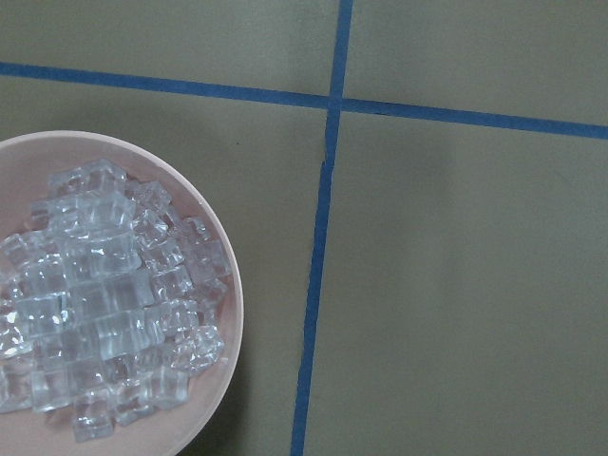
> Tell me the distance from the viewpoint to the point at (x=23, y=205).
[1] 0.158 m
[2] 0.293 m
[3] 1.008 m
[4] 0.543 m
[2]
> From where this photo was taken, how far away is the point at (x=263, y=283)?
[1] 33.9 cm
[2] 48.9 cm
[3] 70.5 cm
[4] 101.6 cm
[1]
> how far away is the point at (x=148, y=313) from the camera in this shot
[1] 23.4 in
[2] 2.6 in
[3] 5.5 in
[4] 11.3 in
[4]
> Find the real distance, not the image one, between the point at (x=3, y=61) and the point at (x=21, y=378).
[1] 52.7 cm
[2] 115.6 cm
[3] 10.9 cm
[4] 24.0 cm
[4]
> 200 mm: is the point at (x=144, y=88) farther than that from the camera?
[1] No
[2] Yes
[2]
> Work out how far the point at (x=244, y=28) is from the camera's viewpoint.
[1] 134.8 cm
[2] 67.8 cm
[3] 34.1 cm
[3]
